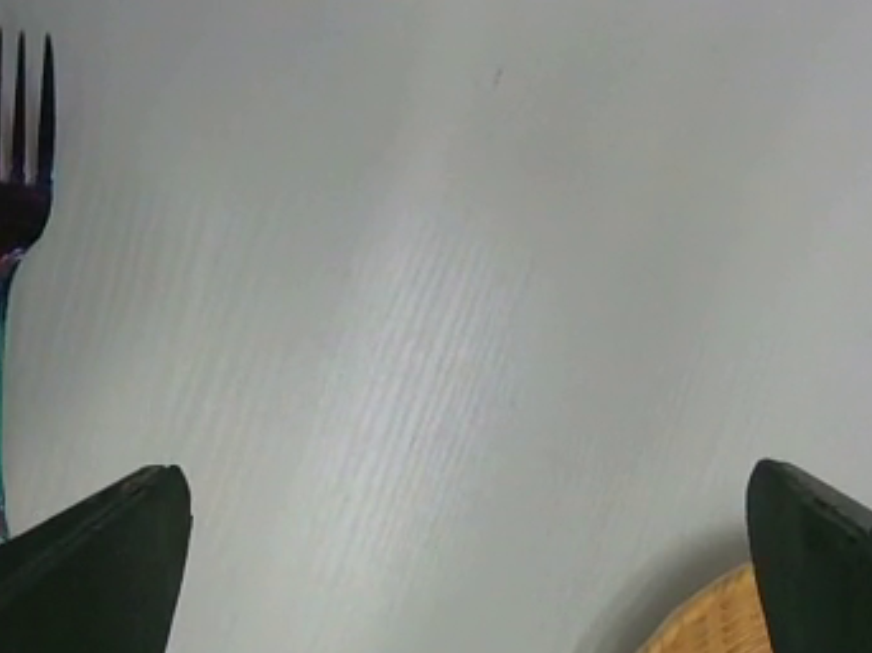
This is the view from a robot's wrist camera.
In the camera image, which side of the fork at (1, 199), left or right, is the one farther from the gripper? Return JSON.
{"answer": "left"}
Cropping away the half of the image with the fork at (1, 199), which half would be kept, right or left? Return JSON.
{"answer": "right"}
